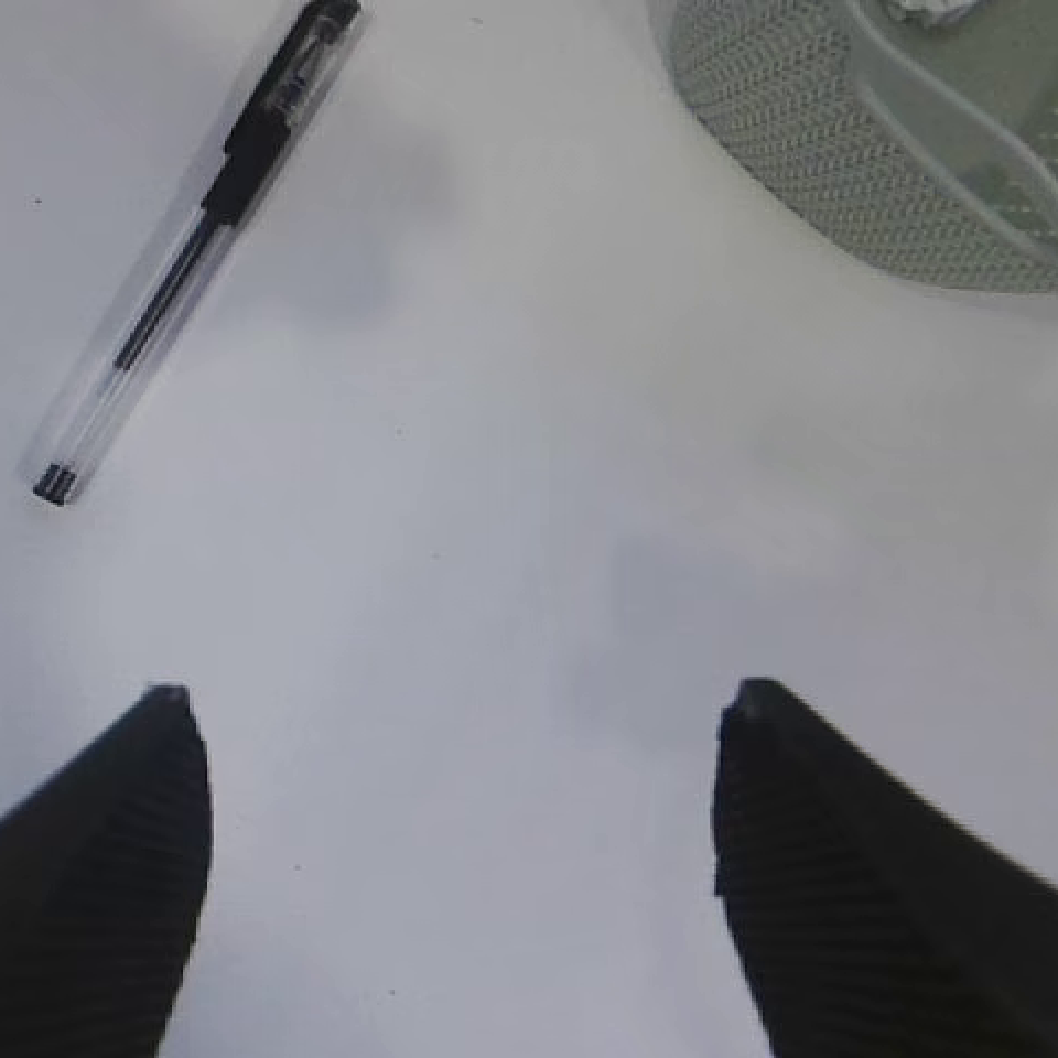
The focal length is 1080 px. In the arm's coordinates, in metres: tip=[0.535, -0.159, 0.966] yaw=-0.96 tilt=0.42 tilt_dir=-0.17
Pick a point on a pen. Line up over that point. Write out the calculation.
Pen: at (305, 65)
Spot straight below the gripper: (244, 499)
Gap right in the image ≈ 0.019 m
Gap up in the image ≈ 0.112 m
Image right, in the arm's axes = (cos(yaw), sin(yaw)) = (cos(-0.96), sin(-0.96)) = (0.574, -0.819)
Image up, in the arm's axes = (-sin(yaw), cos(yaw)) = (0.819, 0.574)
Move = gap right × image right + gap up × image up = 0.019 × (0.574, -0.819) + 0.112 × (0.819, 0.574) = (0.103, 0.049) m
Goal = tip + move = (0.535, -0.159) + (0.103, 0.049) = (0.638, -0.110) m
Length of the move = √(0.103² + 0.049²) = 0.114 m
Already lined up (within 0.02 m)? 0.114 ≥ 0.02, so no
